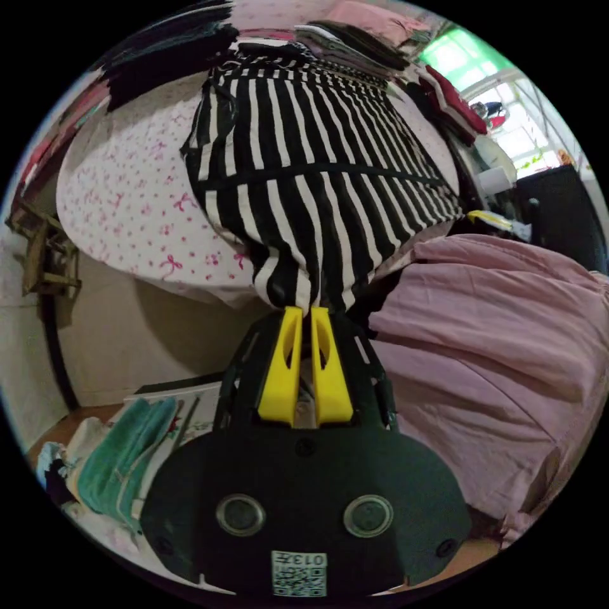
farthest of the spot at (269, 163) and the spot at (437, 174): spot at (437, 174)
the spot at (403, 185) distance from lens (cm): 28.9
sensor-to-spot at (372, 238) distance (cm): 25.5
Distance (the spot at (355, 246), the spot at (372, 238)) (cm): 3.6
